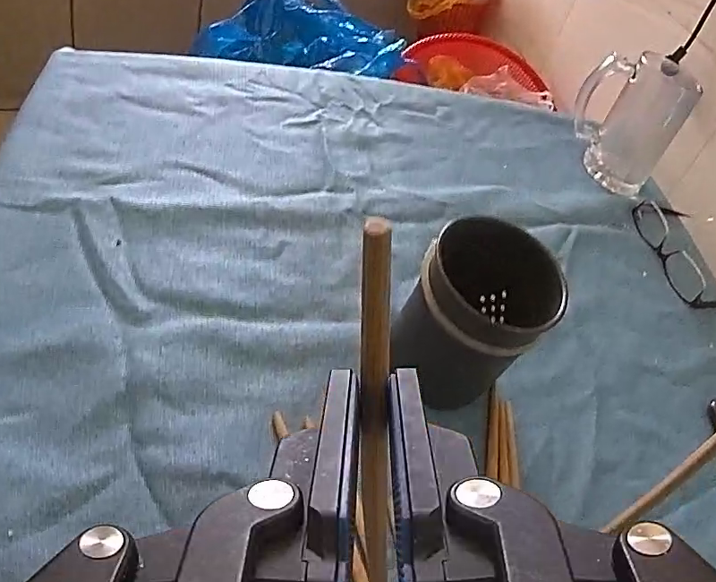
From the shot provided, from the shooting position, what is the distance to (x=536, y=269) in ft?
1.02

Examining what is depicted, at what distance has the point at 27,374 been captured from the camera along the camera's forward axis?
279mm

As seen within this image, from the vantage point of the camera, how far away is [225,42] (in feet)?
2.44

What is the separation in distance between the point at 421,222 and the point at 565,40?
73.7 cm

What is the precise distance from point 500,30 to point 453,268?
1065 mm

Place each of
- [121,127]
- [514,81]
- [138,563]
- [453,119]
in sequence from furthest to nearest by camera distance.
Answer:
[514,81] → [453,119] → [121,127] → [138,563]

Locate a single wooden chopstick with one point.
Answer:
(376, 328)

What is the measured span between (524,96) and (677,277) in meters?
0.55

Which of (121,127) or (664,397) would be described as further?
(121,127)

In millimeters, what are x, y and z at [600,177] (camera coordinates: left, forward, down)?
(-272, 567, -124)

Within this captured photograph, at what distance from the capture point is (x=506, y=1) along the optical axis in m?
1.12

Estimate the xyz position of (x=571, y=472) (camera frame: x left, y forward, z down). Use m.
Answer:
(-0.140, 0.334, 0.123)

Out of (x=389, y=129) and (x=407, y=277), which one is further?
(x=389, y=129)

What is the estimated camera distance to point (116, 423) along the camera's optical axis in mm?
281

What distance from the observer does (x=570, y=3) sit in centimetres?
90.9

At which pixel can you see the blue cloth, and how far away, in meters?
[111, 317], 0.320 meters

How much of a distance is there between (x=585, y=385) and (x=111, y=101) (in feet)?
1.53

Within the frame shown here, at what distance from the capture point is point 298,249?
0.40 m

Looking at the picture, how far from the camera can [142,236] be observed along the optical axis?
0.36 metres
